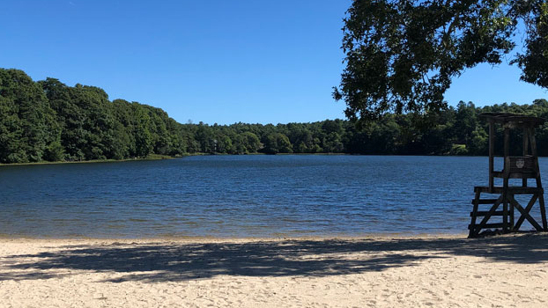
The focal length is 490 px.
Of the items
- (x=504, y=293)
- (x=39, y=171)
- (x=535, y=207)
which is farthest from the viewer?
(x=39, y=171)

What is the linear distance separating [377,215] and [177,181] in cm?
2834

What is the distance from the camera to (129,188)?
38.9 meters

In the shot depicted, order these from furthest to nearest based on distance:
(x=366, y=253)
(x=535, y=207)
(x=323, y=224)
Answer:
(x=535, y=207)
(x=323, y=224)
(x=366, y=253)

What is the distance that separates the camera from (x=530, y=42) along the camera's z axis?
1411 centimetres

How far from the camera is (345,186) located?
42.0 m

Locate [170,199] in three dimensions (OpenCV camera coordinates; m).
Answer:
(-6.56, 2.88, 30.89)

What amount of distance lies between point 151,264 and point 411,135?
8.01m

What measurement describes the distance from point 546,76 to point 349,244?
7328 millimetres

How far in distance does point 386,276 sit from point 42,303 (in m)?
5.43

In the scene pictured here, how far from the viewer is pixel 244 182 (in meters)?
47.1

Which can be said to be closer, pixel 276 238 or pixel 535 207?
pixel 276 238

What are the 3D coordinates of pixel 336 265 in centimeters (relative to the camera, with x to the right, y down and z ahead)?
(121, 216, 957)

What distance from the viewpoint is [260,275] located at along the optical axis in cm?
870

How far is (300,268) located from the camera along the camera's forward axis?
9284mm

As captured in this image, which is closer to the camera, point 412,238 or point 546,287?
point 546,287

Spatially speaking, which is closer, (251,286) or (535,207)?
(251,286)

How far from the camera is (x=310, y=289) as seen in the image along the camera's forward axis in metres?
7.51

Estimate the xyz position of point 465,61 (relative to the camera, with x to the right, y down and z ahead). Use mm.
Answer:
(5178, -2510, 13740)

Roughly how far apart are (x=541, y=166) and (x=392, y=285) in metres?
82.2

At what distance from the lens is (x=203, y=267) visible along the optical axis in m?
9.79

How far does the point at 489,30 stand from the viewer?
1140cm

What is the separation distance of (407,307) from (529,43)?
34.9 ft
